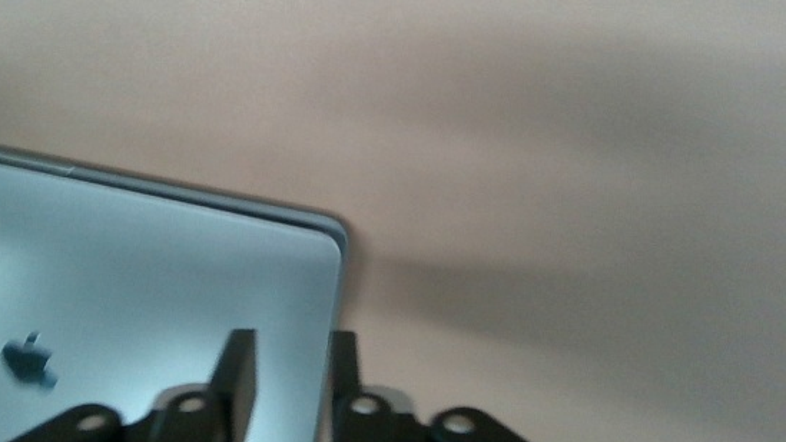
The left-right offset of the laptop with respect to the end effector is 9 cm to the left.
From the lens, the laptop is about 25 cm away.
